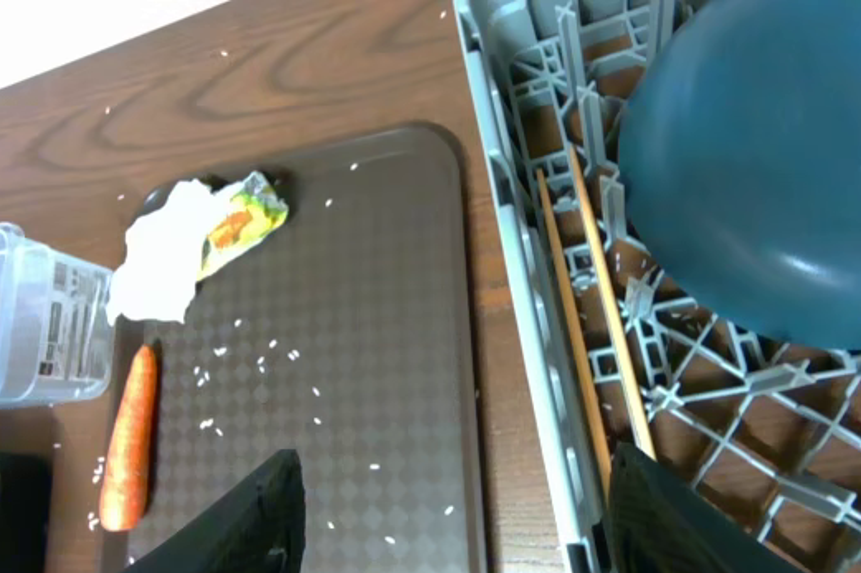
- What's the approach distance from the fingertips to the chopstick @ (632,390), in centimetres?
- Roughly 18 cm ahead of the tips.
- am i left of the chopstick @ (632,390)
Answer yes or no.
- yes
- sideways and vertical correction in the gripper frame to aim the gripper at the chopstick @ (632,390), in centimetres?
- It's 10 cm to the right and 11 cm down in the gripper's frame.
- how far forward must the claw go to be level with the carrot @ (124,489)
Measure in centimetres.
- Approximately 22 cm.
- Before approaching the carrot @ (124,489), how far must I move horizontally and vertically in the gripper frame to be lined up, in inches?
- In the gripper's frame, pointing the fingers straight at the carrot @ (124,489) calls for a shift of 10 in to the left and 9 in down.
